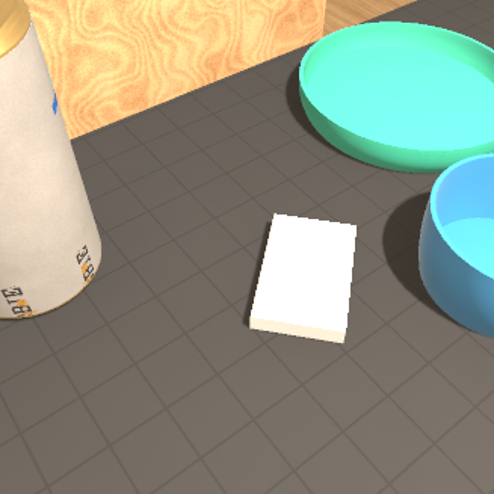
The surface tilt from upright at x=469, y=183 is 3 degrees.
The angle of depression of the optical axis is 49 degrees.
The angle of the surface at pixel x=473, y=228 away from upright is 90 degrees.
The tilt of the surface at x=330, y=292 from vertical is 90 degrees.
